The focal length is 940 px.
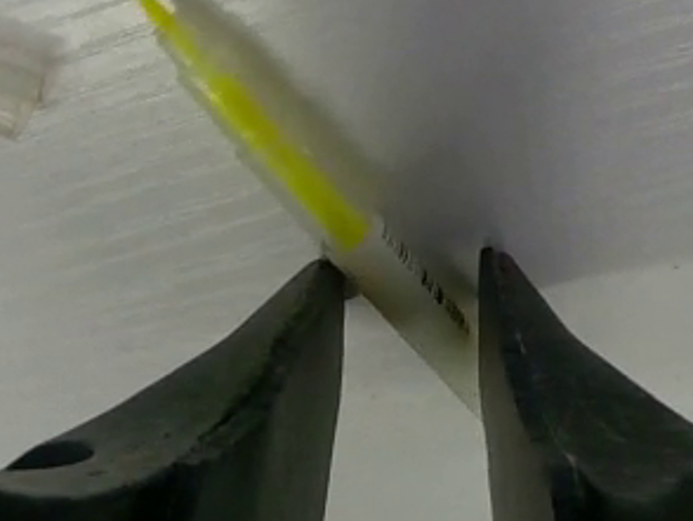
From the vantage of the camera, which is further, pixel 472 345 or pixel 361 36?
pixel 472 345

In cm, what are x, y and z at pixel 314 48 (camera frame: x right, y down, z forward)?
(-0.4, -2.9, 12.7)

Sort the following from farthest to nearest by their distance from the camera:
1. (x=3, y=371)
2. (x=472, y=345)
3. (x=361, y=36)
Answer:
(x=3, y=371) → (x=472, y=345) → (x=361, y=36)

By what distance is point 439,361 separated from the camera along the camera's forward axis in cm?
15.9

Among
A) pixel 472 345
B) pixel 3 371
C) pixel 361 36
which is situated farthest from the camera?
pixel 3 371

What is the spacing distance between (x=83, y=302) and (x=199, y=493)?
0.349 feet

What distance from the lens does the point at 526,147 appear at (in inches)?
5.32

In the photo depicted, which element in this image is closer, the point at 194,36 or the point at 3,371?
the point at 194,36

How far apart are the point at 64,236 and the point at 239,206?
30 millimetres

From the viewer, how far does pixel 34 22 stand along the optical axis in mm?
129

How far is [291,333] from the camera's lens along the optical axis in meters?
0.109

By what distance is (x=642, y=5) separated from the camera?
0.118 metres

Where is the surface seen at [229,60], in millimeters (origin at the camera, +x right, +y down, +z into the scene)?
(-16, -28, 130)

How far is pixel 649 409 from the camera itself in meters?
0.086

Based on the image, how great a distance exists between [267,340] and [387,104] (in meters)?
0.042

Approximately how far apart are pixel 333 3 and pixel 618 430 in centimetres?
7.0

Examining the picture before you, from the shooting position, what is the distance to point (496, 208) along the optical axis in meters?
0.143

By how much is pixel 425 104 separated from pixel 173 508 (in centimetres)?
8.3

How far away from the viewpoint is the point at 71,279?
0.162 meters

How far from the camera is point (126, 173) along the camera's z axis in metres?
0.145

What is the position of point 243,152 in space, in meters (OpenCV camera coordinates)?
(-0.015, -0.016, 0.137)
